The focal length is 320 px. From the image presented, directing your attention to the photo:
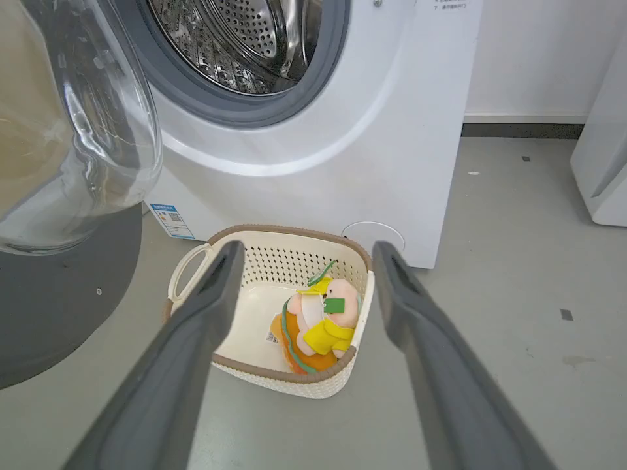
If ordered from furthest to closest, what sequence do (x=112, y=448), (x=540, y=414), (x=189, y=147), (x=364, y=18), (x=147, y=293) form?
(x=147, y=293) → (x=189, y=147) → (x=540, y=414) → (x=364, y=18) → (x=112, y=448)

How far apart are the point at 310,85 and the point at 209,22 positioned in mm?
424

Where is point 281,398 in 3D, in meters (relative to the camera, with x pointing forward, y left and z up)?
(0.507, 0.051, -0.259)

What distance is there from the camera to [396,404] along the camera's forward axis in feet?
1.576

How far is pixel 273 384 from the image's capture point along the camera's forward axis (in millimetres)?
442

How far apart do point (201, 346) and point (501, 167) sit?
0.913 meters

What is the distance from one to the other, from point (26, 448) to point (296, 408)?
465 mm

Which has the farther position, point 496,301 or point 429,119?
point 496,301

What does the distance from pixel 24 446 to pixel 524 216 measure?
1039 millimetres

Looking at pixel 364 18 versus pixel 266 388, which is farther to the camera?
pixel 266 388

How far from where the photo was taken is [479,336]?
1.756 ft

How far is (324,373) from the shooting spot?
0.386 metres

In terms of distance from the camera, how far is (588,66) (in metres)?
0.706

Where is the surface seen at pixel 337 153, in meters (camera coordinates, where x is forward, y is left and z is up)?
(0.462, -0.035, 0.119)

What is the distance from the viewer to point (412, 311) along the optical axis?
8.4 centimetres

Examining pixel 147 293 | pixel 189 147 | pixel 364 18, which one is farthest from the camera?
pixel 147 293

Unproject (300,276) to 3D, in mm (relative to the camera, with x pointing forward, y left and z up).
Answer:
(615, 25, -78)

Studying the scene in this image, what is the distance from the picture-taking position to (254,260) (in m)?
0.622

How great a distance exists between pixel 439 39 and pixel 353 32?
96 mm

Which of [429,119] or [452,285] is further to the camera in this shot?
[452,285]

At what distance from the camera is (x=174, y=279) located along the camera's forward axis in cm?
49.2

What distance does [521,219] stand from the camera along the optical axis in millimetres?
689

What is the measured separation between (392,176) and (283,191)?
0.183m
